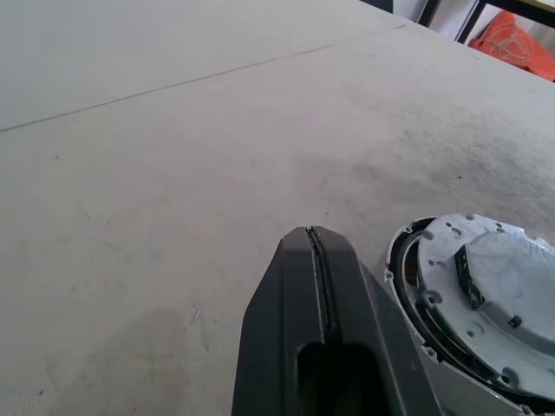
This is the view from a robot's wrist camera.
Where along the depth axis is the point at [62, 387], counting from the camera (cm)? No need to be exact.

~12 centimeters.

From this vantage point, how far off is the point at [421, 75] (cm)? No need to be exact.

~41 centimeters.

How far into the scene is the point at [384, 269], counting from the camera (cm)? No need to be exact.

~14 centimeters.

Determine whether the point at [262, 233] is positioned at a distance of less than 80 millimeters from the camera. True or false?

False.

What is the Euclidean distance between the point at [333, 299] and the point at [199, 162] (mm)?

~169 millimeters.

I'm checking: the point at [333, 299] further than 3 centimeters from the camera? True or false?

True.

